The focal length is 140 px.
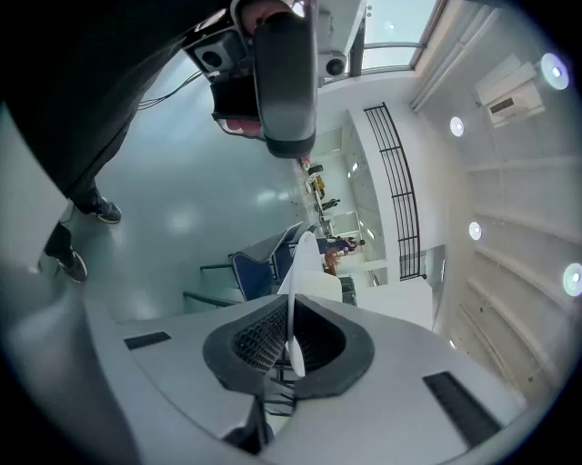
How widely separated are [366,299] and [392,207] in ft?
9.90

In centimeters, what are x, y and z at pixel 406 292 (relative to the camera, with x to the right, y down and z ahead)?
(349.2, 197.2, 331.5)

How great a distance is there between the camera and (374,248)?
201.80 inches

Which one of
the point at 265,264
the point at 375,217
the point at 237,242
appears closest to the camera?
the point at 265,264

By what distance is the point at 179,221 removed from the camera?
84.3 cm

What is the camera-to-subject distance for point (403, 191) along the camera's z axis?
3.58 meters

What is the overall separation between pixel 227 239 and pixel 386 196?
4.49 meters

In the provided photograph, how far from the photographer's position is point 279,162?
10.246 ft

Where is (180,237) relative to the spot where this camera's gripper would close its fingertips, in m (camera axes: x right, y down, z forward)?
(-0.797, 0.008, 0.722)

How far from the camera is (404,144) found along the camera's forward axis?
10.435 feet

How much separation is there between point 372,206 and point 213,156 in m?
4.84

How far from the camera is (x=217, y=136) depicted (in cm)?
134.2

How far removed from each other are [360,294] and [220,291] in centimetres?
451.3

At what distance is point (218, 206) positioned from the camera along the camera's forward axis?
1.24m

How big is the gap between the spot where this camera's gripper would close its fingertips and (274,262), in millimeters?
1125

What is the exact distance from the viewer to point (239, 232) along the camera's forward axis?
1446mm

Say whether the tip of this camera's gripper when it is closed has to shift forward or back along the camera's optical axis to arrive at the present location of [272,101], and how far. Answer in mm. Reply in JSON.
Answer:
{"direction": "back", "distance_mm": 61}

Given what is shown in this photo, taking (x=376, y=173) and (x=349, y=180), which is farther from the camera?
(x=349, y=180)

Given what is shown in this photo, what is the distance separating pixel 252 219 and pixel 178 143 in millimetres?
1140

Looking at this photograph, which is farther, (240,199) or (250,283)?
(240,199)

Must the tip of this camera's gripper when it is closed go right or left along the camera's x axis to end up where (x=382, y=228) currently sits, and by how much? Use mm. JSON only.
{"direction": "right", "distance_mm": 2913}

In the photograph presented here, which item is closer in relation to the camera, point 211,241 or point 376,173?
point 211,241

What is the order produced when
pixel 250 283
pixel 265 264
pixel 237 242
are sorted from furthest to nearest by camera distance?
1. pixel 237 242
2. pixel 265 264
3. pixel 250 283

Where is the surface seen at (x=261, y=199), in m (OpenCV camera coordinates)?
(-0.471, -0.450, 2.025)

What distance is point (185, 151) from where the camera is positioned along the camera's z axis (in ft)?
3.09

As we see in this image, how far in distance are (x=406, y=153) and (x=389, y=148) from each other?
1.807 ft

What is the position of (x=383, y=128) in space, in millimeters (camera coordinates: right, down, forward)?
(2851, -3173, 3298)
